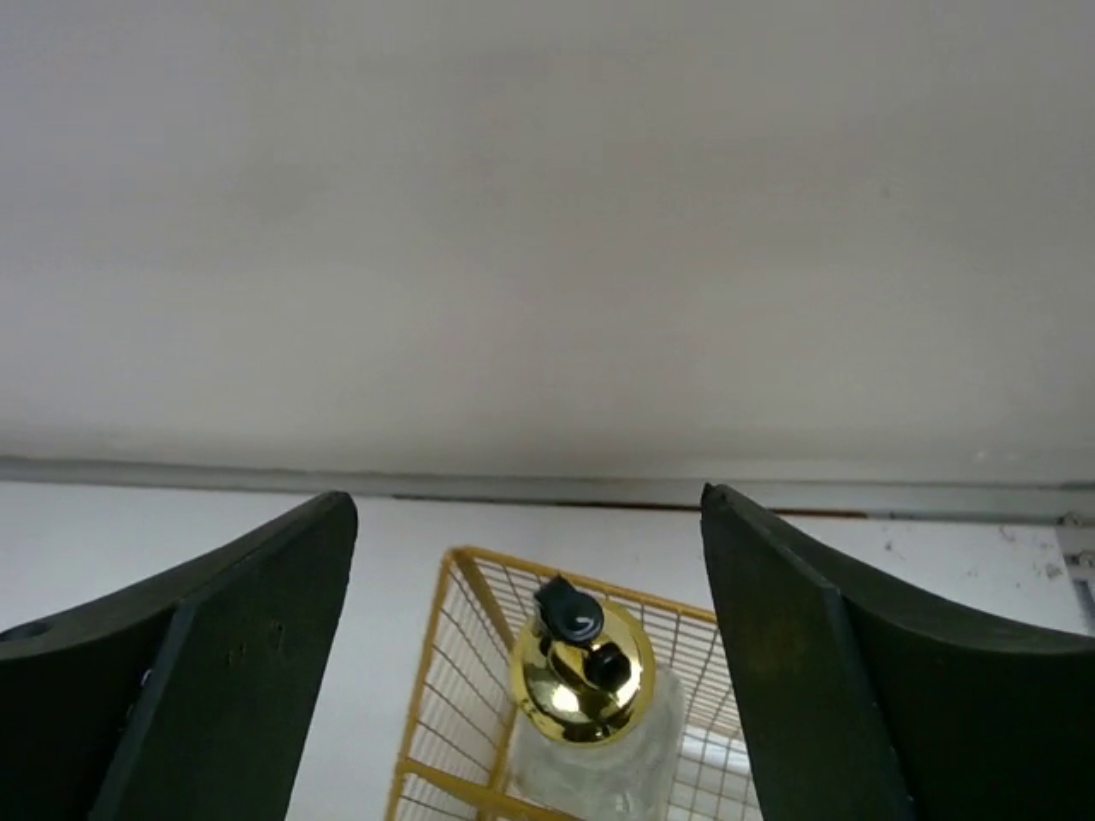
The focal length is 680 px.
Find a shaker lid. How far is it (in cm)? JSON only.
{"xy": [584, 654], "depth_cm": 15.2}
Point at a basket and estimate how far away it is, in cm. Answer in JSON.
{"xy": [473, 577], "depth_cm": 26.6}
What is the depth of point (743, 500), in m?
0.131
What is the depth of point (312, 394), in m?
0.476
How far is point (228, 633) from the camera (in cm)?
9.2
